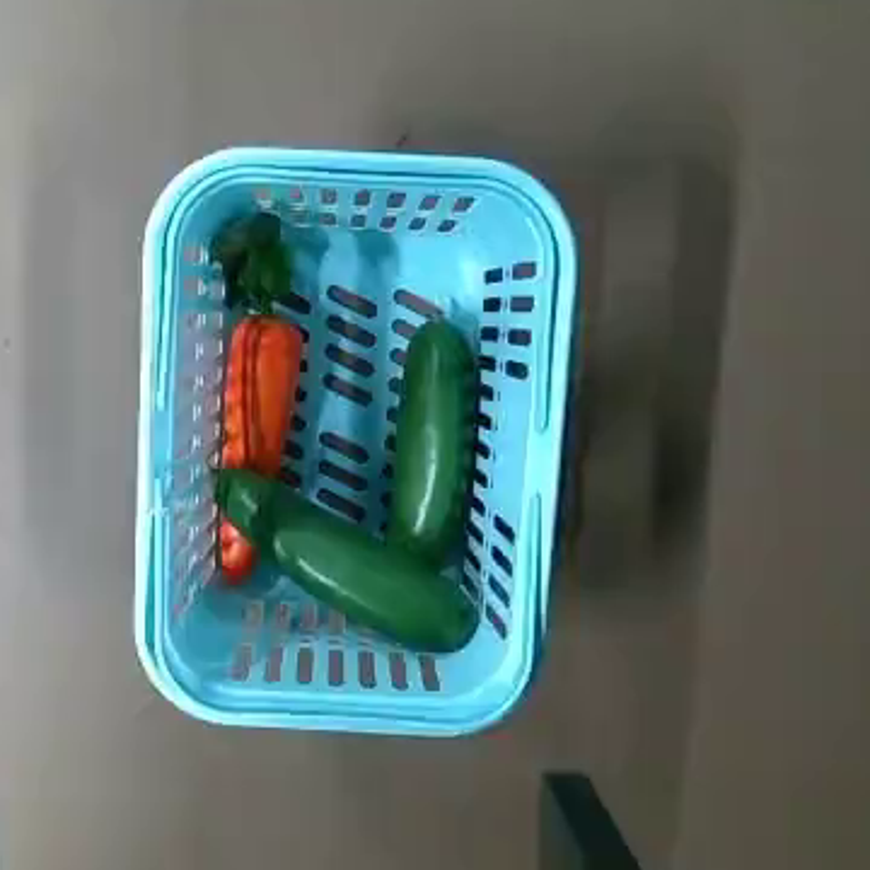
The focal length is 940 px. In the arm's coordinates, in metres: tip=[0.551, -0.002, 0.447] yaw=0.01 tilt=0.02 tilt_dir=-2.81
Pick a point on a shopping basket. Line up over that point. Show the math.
Shopping basket: at (354, 682)
Spot straight below the gripper: (324, 454)
Error right in the image ≈ 0.017 m
Error up in the image ≈ -0.103 m
Image right, in the arm's axes = (cos(yaw), sin(yaw)) = (cos(0.01), sin(0.01)) = (1.000, 0.010)
Image up, in the arm's axes = (-sin(yaw), cos(yaw)) = (-0.010, 1.000)
Move = error right × image right + error up × image up = 0.017 × (1.000, 0.010) + (-0.103) × (-0.010, 1.000) = (0.018, -0.103) m
New position = tip + move = (0.551, -0.002) + (0.018, -0.103) = (0.569, -0.105) m
Length of the move = √(0.018² + (-0.103)²) = 0.105 m
Lined up before moving (within 0.02 m)? 0.105 ≥ 0.02, so no
